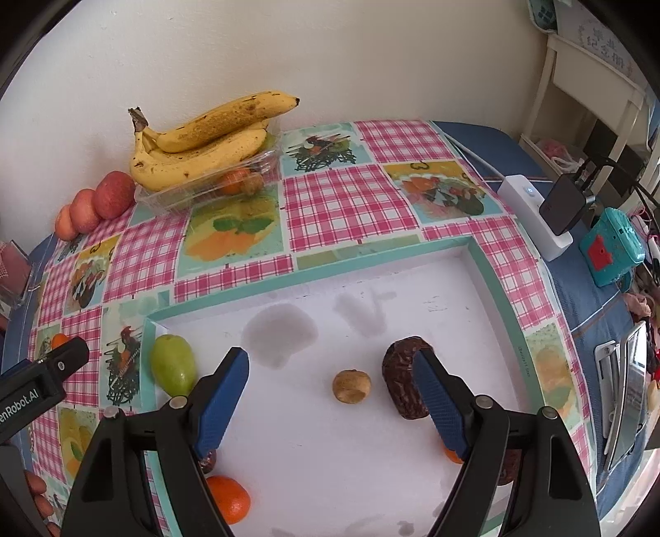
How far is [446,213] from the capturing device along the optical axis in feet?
0.757

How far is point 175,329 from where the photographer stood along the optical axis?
193mm

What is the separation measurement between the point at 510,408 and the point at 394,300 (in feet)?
0.444

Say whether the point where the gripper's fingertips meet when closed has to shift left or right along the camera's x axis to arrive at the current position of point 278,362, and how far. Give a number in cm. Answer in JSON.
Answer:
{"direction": "left", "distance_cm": 3.8}

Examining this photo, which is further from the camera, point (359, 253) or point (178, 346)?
point (359, 253)

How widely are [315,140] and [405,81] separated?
0.185m

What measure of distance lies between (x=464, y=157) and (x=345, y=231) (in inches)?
9.27

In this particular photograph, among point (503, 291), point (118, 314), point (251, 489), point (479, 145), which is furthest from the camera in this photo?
point (479, 145)

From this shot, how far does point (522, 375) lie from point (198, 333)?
26.6 centimetres

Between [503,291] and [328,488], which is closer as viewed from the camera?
[328,488]

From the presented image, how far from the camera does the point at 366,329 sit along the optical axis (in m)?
0.186

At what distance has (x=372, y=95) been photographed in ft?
1.025

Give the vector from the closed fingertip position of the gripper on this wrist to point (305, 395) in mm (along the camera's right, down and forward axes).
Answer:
(-17, 42, 37)

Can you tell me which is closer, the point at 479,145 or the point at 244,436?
the point at 244,436

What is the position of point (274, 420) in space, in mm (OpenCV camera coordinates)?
(-39, 97, 159)

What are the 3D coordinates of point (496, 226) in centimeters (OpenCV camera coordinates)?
(17.8, -6.1, 22.1)

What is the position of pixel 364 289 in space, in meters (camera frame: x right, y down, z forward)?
(0.029, 0.004, 0.201)

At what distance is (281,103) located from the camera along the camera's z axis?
0.728ft

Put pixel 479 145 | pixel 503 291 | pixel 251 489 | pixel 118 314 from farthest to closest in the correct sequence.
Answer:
pixel 479 145 > pixel 118 314 > pixel 503 291 > pixel 251 489

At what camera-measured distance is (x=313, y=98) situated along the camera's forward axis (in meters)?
0.306

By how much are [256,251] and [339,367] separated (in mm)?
126

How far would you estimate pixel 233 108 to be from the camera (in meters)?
0.214

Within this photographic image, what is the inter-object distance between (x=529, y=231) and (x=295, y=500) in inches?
13.78

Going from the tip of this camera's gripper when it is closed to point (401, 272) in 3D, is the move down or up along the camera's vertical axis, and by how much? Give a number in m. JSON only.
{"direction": "up", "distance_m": 0.046}

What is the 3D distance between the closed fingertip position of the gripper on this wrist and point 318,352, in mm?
54

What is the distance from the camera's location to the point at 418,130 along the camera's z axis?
1.061 feet

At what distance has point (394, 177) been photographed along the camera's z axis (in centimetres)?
27.2
